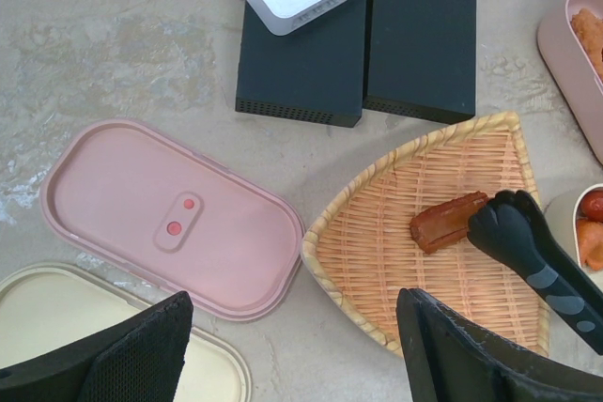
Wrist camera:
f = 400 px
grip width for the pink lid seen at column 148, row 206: 10.0 cm
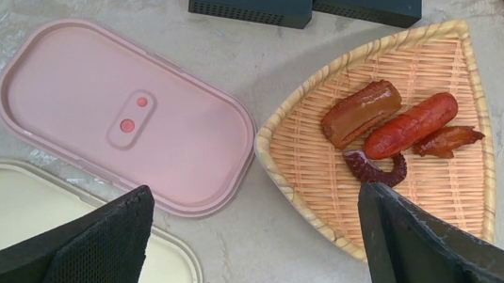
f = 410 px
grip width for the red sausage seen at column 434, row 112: 2.5 cm
